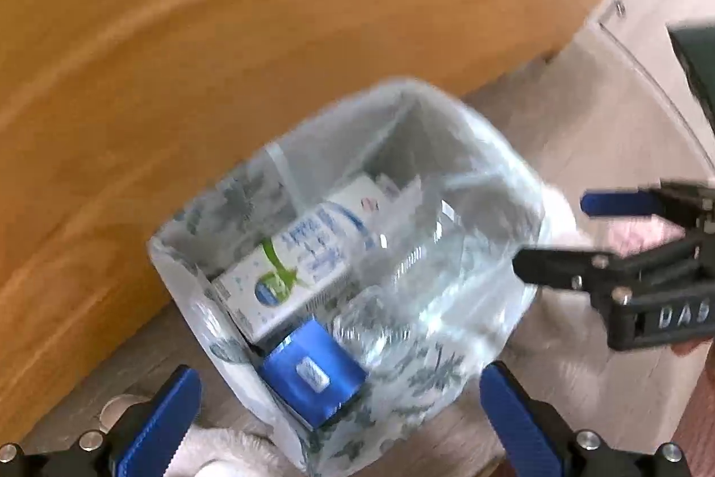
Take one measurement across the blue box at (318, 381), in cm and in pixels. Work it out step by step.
True span ≈ 6.5 cm
Opposite edges: (282, 342), (342, 406)
Span in the image = √((342 − 282)² + (406 − 342)²) = 88 px
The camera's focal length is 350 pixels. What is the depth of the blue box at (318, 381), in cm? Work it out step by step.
Distance from the camera = focal length × true span / span in the image = 350 × 6.5 / 88 = 25.9 cm
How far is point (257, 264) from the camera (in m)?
0.33
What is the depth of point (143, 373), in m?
0.37
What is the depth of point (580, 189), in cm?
51.9
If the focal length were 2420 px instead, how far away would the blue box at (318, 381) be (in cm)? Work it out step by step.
Distance from the camera = focal length × true span / span in the image = 2420 × 6.5 / 88 = 178.8 cm
